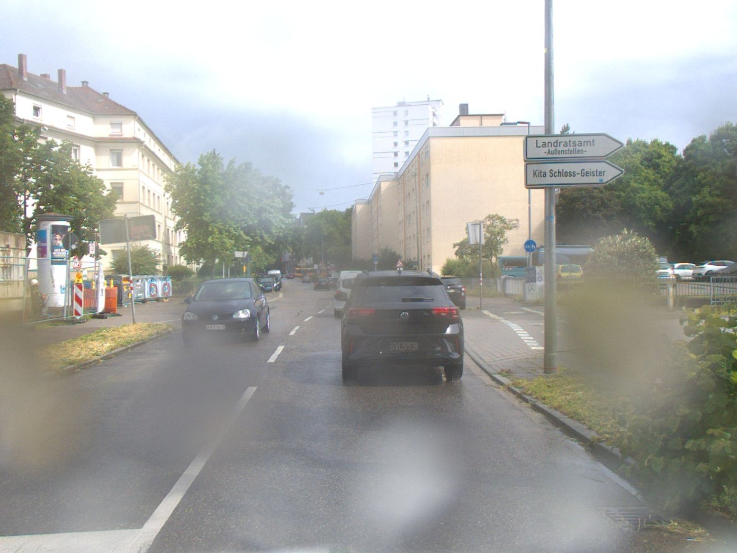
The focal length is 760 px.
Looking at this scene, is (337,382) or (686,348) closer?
(686,348)

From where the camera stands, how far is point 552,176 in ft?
36.6

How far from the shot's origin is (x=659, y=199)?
10.9 metres

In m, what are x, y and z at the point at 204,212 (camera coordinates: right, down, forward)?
(-12.74, -4.79, 59.09)

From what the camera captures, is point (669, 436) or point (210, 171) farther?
point (210, 171)

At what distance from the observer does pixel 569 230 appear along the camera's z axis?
79598 mm

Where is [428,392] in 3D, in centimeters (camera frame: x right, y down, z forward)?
(80, 149, 1030)

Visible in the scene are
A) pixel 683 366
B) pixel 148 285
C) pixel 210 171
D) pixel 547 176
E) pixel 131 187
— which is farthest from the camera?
pixel 131 187

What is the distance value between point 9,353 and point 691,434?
13.4m

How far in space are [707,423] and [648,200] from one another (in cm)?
636

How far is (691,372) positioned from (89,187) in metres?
43.3

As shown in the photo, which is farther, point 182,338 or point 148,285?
point 148,285

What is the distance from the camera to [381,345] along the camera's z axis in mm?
10386

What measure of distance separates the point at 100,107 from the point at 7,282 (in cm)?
5245

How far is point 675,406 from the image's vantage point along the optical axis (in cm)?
548

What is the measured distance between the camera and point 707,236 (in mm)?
77659

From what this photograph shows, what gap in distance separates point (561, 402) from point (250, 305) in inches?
424

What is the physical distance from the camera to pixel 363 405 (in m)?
10.4

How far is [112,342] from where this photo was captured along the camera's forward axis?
17.5 metres

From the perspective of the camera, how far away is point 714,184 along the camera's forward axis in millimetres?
77027

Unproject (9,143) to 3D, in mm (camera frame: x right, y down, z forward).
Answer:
(-15782, -5570, 33179)

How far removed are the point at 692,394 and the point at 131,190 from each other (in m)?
71.0

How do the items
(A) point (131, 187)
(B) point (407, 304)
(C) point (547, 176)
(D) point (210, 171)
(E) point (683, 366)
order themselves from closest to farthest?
(E) point (683, 366) → (B) point (407, 304) → (C) point (547, 176) → (D) point (210, 171) → (A) point (131, 187)
